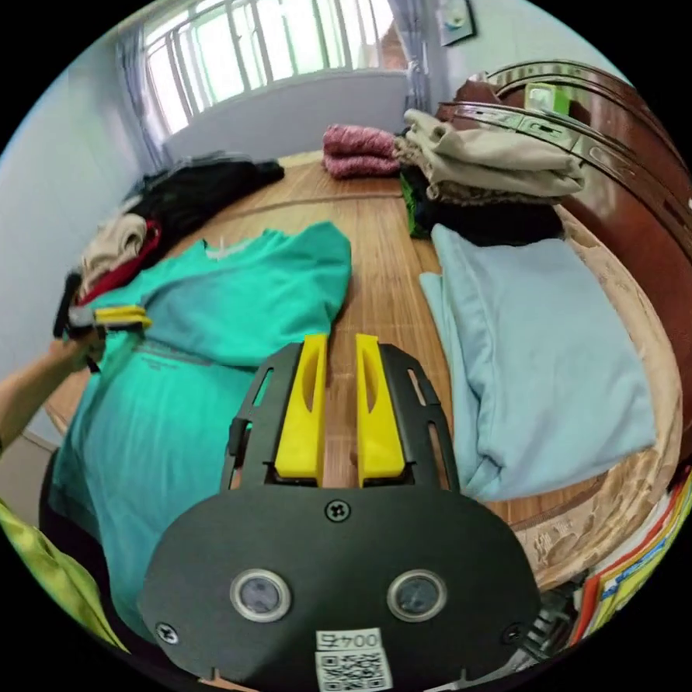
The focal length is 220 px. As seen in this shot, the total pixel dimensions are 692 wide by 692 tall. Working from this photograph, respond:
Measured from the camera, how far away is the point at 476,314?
10.65 inches

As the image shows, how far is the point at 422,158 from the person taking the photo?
401 millimetres

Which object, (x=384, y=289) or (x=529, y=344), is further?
(x=384, y=289)

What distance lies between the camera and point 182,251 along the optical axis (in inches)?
26.42

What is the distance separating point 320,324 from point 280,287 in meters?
0.151

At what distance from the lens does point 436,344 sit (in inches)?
13.89

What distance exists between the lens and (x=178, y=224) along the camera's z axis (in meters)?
0.703

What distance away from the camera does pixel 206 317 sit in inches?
16.99

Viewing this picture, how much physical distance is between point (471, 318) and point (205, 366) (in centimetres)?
47.4

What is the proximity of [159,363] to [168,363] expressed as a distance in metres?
0.034

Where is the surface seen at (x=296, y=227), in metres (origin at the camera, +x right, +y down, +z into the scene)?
(-0.155, -0.373, 0.607)

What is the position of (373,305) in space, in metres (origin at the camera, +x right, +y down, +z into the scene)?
(0.053, -0.078, 0.411)

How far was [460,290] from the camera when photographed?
286 millimetres

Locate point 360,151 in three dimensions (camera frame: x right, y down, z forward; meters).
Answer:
(0.071, -0.851, 0.718)

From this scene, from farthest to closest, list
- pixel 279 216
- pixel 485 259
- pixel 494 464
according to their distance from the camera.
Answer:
pixel 279 216 > pixel 485 259 > pixel 494 464

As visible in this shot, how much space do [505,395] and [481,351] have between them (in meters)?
0.067

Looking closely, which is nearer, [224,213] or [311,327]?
[311,327]

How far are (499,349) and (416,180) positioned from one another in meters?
0.522

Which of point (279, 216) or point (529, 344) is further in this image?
point (279, 216)

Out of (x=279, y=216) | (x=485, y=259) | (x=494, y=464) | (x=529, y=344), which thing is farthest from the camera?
(x=279, y=216)

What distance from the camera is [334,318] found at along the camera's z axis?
0.403 m

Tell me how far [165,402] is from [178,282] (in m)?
0.398

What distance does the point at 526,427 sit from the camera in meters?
0.191
